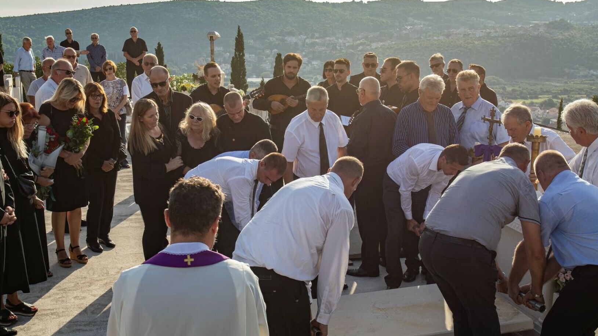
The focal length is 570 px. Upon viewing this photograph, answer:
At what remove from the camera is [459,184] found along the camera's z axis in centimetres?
391

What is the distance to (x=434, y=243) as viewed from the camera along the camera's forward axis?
3.88 metres

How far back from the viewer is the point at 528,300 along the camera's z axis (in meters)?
4.01

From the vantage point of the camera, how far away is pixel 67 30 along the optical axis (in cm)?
1565

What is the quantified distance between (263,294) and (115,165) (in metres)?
3.74

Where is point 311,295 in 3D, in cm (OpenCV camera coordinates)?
(11, 120, 538)

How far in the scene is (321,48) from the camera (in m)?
75.8

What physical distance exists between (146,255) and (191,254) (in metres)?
3.76

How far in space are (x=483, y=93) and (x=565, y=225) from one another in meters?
4.65

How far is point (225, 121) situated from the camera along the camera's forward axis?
20.4 ft

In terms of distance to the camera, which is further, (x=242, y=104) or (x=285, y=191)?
(x=242, y=104)

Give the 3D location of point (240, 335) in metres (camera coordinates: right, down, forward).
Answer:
(-0.24, 0.67, 2.27)

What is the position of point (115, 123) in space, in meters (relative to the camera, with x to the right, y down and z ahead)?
(-2.13, -0.51, 6.57)

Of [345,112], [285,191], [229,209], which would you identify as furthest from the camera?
[345,112]

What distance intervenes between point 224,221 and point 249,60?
64876 mm

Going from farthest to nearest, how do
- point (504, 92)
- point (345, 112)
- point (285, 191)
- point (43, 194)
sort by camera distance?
point (504, 92) > point (345, 112) > point (43, 194) > point (285, 191)

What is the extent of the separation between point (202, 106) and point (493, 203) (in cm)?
314

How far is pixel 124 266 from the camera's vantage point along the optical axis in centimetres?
631

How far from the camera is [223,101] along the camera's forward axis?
304 inches

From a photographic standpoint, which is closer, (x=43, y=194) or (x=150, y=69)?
(x=43, y=194)

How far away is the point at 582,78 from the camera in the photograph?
118ft

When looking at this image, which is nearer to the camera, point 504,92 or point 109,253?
point 109,253

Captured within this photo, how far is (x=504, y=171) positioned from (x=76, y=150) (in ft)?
14.1
